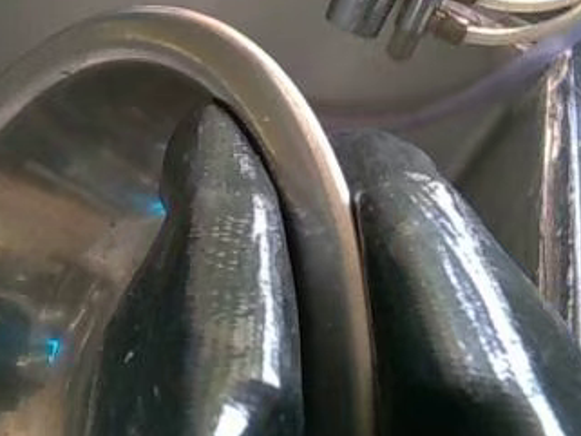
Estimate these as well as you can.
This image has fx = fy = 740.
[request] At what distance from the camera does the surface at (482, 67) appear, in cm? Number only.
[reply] 37.8
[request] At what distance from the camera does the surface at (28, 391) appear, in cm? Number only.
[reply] 16.0
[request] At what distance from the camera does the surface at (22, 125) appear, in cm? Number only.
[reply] 14.4
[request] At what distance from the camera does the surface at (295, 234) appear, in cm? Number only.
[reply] 7.4
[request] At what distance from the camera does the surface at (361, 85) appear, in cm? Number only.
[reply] 41.0
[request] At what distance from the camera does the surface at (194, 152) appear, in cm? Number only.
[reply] 7.9
